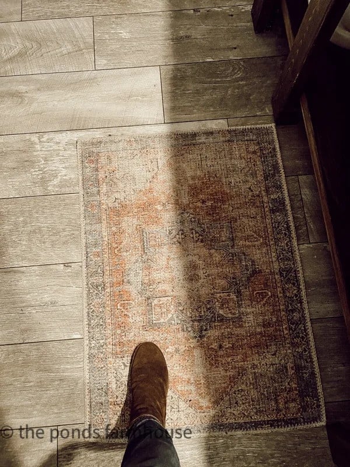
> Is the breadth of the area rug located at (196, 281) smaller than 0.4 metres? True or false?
False
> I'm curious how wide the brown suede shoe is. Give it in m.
About 0.10 metres.
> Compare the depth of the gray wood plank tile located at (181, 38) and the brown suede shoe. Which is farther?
The gray wood plank tile sits farther back.
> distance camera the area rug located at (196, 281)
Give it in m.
It's about 1.40 metres away.
